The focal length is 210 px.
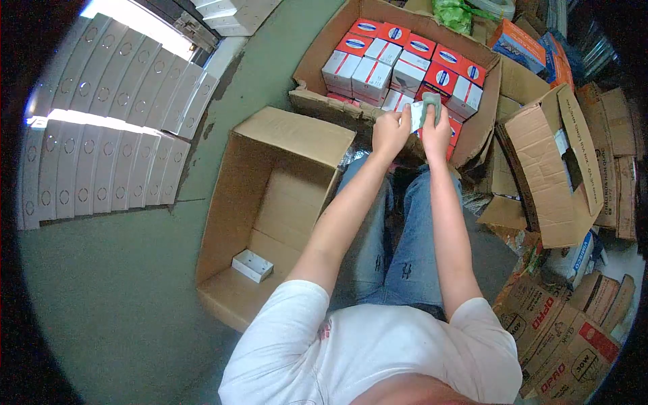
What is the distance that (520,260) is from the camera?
34.35 inches

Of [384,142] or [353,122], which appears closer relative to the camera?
[384,142]

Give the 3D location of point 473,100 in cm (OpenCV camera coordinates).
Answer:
(53.7, -41.7, 59.3)

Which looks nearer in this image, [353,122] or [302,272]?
[302,272]

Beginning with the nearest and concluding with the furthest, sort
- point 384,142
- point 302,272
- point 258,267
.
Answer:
point 302,272
point 384,142
point 258,267

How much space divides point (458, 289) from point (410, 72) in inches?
28.96

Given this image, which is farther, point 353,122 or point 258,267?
point 258,267

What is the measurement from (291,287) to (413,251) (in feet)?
0.980

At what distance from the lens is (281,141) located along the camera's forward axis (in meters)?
0.427

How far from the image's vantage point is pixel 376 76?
2.105 ft

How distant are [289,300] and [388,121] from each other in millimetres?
366

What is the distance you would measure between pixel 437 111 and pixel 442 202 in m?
0.191

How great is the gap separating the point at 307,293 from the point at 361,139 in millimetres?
441

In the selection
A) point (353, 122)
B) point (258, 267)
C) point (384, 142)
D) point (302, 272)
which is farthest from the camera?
point (258, 267)

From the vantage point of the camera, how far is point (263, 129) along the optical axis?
0.443m

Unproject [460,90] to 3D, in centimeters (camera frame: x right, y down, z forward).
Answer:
(48.7, -45.7, 60.1)

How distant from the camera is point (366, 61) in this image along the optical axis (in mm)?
639

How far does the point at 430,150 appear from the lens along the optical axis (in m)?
0.363

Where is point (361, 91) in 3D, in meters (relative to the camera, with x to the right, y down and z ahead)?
(0.106, -0.465, 0.734)

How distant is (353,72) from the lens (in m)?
0.648

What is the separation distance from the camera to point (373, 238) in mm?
438

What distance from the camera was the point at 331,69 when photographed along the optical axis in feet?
2.145

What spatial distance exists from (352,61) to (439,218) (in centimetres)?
65.5
